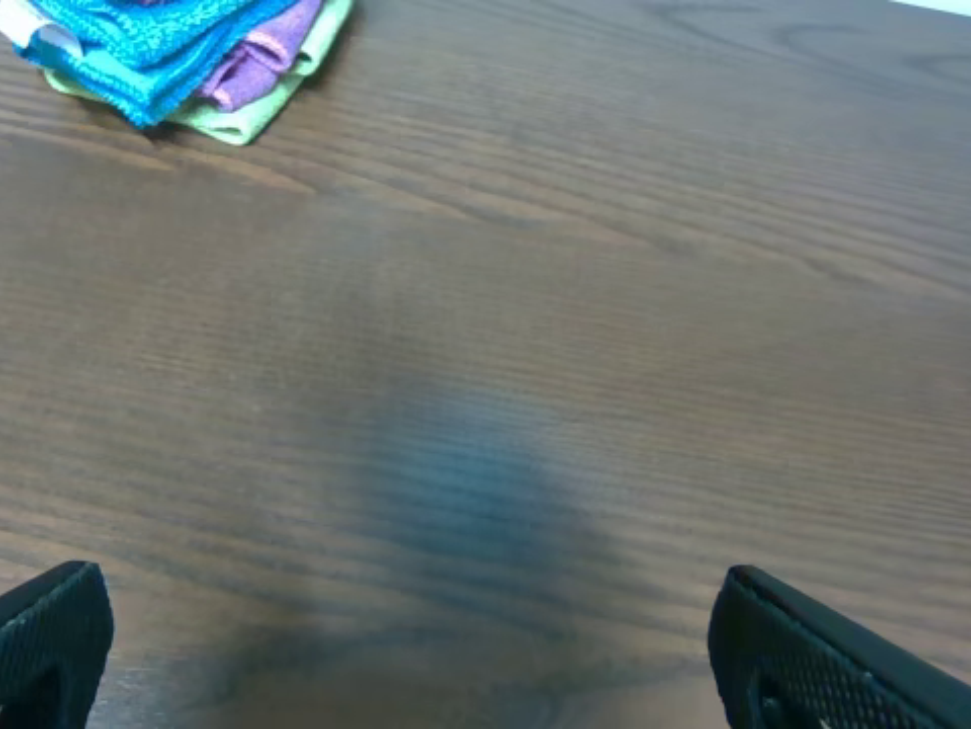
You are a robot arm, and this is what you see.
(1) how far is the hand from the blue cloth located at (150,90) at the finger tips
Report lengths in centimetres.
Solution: 24.1
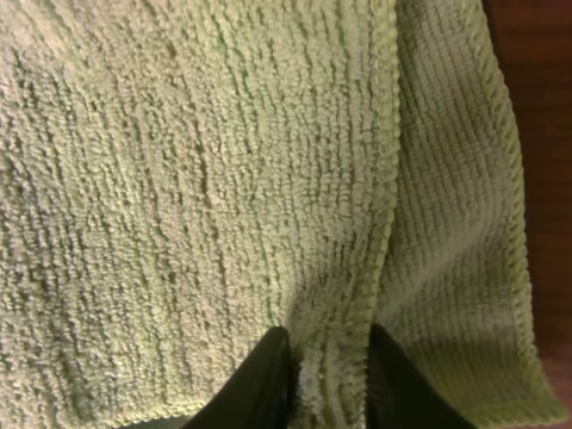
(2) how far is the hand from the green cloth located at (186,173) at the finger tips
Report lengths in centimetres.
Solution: 5.6
